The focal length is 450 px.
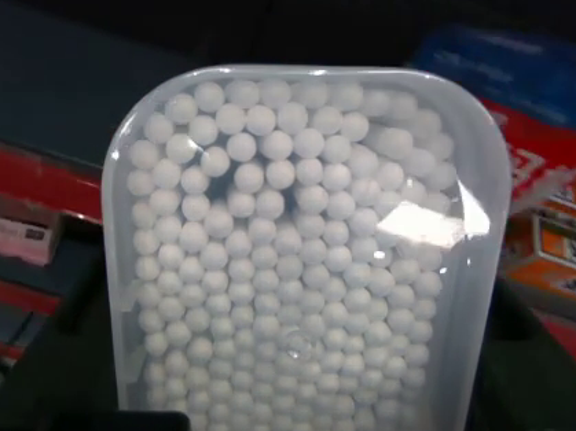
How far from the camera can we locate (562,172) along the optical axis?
11.53 inches

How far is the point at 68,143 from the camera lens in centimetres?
32.2

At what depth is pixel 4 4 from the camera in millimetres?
368

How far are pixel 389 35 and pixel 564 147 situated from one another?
0.813ft

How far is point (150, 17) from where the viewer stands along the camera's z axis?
0.399m

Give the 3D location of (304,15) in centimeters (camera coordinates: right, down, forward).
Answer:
(1.4, -19.8, 45.7)

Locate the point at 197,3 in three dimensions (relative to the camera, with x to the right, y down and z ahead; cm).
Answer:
(-8.7, -19.9, 42.1)

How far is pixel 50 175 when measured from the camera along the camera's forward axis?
0.318 metres

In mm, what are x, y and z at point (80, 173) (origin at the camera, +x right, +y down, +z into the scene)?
(-153, -31, 318)

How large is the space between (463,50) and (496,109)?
4.3 centimetres

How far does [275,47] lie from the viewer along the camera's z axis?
436 mm

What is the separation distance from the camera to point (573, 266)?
0.340 m

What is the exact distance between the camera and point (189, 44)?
0.397 m

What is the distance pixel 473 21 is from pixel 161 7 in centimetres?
31.6

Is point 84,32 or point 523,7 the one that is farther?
point 523,7

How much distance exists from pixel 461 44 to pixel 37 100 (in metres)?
0.296

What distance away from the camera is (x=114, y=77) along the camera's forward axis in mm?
361

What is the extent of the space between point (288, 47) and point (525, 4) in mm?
244

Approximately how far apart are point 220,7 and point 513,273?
340 millimetres

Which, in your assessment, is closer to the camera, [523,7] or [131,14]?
[131,14]
